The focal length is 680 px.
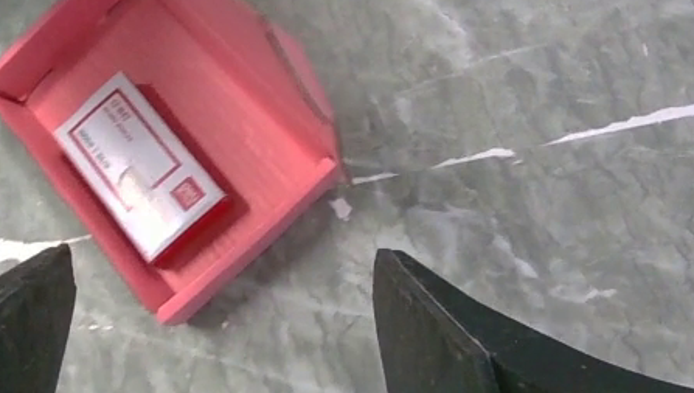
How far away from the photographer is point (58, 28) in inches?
10.22

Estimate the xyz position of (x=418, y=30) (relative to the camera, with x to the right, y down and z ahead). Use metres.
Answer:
(0.026, -0.063, 0.261)

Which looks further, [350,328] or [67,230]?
[67,230]

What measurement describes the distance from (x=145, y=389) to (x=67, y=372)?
33 mm

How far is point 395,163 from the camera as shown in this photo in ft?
0.824

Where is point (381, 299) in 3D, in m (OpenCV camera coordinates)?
(0.006, 0.021, 0.140)

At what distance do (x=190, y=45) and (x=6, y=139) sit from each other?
0.296ft

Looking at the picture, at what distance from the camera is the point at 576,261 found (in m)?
0.238

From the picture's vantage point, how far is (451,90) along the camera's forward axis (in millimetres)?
254

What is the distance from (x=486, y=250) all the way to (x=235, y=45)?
0.364 feet

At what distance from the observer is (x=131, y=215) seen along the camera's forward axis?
0.241 metres

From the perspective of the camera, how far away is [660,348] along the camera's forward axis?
23.0cm

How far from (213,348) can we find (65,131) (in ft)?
0.333

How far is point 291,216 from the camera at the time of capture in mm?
235

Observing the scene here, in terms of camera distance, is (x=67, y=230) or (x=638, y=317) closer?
(x=638, y=317)

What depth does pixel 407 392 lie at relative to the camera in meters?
0.119

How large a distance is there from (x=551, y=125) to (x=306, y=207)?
0.091 metres

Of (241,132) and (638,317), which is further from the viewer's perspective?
(241,132)

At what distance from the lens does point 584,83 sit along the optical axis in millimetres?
249

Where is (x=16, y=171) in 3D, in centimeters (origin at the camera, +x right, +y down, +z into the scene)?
(-14.0, -1.0, 26.9)

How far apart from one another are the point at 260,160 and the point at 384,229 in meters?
0.053
